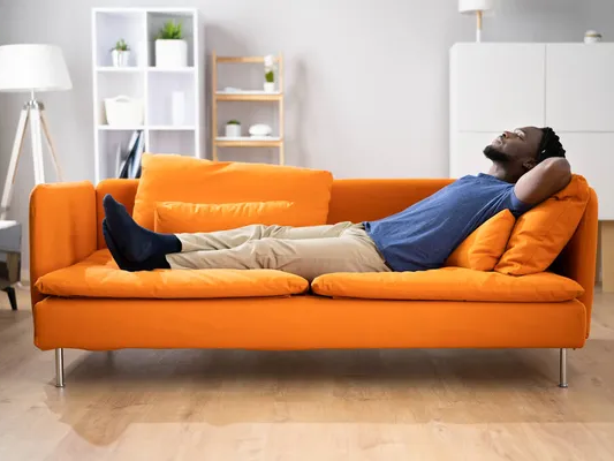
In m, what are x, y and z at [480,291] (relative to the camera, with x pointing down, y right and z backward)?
(0.21, 0.60, -3.20)

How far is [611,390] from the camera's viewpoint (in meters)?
3.24

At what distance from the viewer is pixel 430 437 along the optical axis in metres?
2.69

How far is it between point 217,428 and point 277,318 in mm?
543

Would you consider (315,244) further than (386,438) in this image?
Yes

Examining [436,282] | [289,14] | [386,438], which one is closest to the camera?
[386,438]

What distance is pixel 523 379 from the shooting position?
3.40m

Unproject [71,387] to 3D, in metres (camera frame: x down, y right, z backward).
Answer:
(0.56, -0.83, -3.29)

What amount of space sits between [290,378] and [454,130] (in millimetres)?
2725

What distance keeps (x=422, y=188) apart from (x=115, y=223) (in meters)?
1.42

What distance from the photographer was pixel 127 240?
3279mm

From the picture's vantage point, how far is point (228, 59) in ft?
19.2

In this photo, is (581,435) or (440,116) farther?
(440,116)

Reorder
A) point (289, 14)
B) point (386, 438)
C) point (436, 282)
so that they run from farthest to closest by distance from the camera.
point (289, 14) → point (436, 282) → point (386, 438)

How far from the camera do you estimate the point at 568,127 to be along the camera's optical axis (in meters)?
5.55

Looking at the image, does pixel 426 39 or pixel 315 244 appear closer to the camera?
pixel 315 244

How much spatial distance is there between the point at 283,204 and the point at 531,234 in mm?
1068

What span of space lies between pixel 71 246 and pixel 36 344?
53 cm

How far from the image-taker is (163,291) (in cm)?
321

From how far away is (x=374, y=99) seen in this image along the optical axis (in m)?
6.10

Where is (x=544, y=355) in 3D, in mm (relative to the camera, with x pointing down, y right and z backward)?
(519, 986, -3850)

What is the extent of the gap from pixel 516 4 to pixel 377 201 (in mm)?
2658

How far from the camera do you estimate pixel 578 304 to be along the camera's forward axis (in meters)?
3.21
